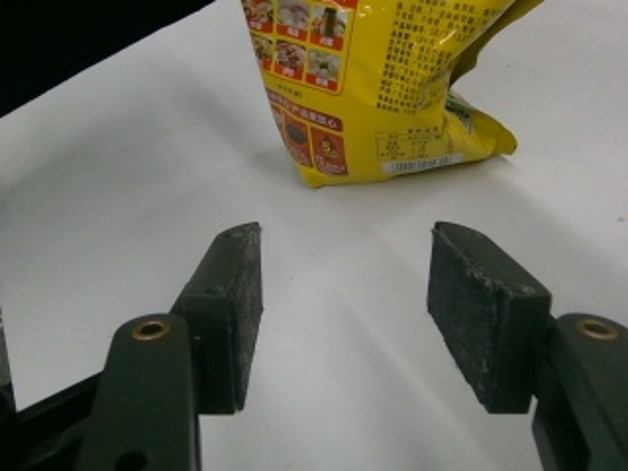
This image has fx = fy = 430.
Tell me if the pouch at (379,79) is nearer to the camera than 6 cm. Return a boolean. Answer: false
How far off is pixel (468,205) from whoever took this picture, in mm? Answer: 187 mm
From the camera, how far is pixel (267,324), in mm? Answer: 176 mm
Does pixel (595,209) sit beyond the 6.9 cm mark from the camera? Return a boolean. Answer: true
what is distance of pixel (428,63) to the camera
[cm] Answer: 13.9 cm
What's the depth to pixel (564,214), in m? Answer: 0.172 m
